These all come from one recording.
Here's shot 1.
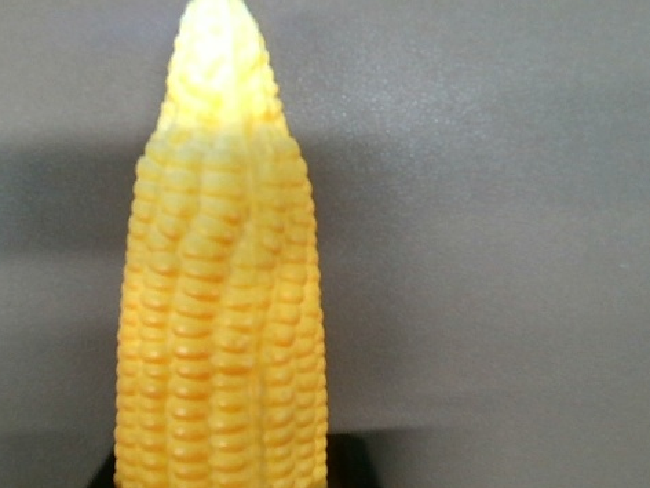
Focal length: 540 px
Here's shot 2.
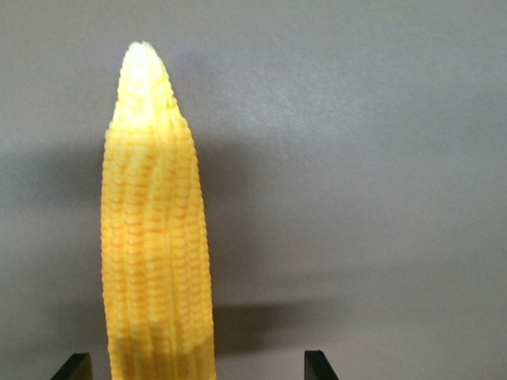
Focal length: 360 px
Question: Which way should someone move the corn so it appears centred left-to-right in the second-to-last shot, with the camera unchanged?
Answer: right

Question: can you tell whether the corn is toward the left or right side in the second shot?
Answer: left

